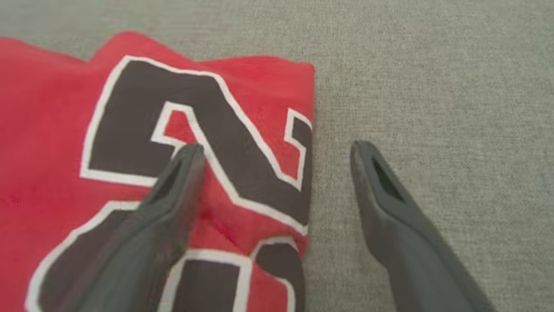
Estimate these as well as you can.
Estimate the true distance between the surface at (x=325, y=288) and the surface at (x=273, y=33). 14.6 cm
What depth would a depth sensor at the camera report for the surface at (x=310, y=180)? 12.7 cm
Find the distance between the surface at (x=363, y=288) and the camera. 11.5 cm
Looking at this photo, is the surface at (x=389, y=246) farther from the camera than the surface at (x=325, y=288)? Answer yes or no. No
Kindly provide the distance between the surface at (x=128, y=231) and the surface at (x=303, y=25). 16.8 cm
